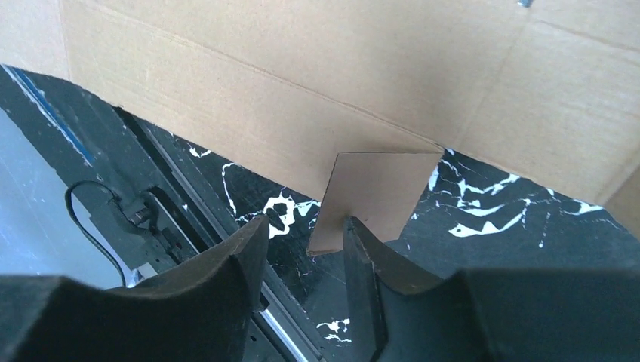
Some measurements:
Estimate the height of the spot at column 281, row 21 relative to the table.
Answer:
It's 0.0 cm up.
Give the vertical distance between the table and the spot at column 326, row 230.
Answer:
Its height is 3.8 cm.
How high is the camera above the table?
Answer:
The camera is at 15.5 cm.
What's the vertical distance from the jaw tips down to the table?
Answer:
I'd estimate 4.3 cm.
